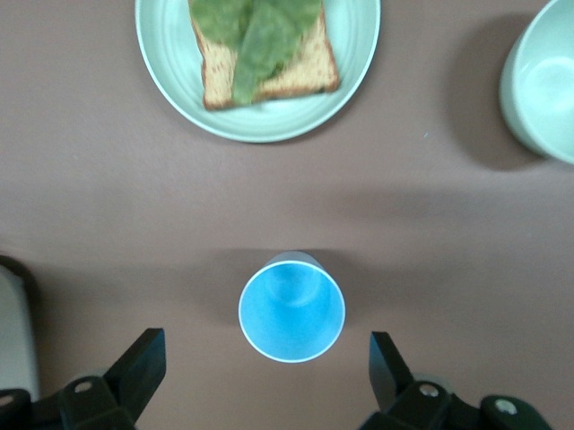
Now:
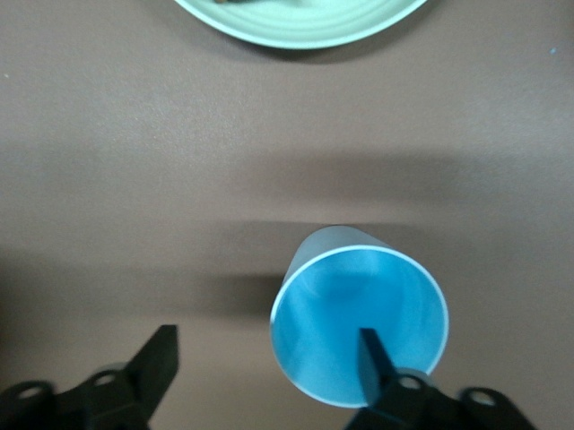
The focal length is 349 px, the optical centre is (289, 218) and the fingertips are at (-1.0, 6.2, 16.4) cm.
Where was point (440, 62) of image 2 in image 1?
[354, 143]
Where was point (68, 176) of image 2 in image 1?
[110, 219]
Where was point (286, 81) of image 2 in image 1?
[254, 158]
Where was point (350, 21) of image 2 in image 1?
[292, 121]
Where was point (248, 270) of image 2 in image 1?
[233, 283]
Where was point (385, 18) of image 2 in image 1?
[315, 119]
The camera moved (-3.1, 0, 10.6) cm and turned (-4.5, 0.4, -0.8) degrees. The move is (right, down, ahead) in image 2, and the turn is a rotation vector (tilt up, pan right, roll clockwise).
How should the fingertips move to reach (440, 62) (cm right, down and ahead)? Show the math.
In image 1: (354, 143)
Lens distortion: small
Corrected for the turn = (354, 143) rotated by (4.5, -0.4, 0.8) degrees = (354, 115)
Disparity in x = 354 - 440 = -86 px
Pixels from centre = 354 - 289 = 65 px
Depth = (focal length * move right - pixels from centre * move ahead) / disparity = (349 * (-3.1) - 65 * 10.6) / (-86) = (-1081.9 - 689) / (-86) = -1770.9 / (-86) = 20.6 cm
Right of the camera ≈ 9.0 cm
Down from the camera ≈ -9.4 cm
From the fingertips = (right, down, depth) - fingertips = (9.0, -9.4, 20.6) - (-1.0, 6.2, 16.4) = (10.0, -15.6, 4.2) cm
Would the fingertips close on that exact spot? no
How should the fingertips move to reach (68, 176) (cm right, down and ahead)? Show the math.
In image 1: (110, 219)
Lens distortion: small
Corrected for the turn = (110, 219) rotated by (4.5, -0.4, 0.8) degrees = (107, 189)
Disparity in x = 107 - 68 = 39 px
Pixels from centre = 107 - 289 = -182 px
Depth = (focal length * move right - pixels from centre * move ahead) / disparity = (349 * (-3.1) - (-182) * 10.6) / 39 = (-1081.9 - (-1929.2)) / 39 = 847.3 / 39 = 21.7 cm
Right of the camera ≈ -13.9 cm
Down from the camera ≈ -2.7 cm
From the fingertips = (right, down, depth) - fingertips = (-13.9, -2.7, 21.7) - (-1.0, 6.2, 16.4) = (-12.9, -8.9, 5.3) cm
Would the fingertips close on that exact spot? no
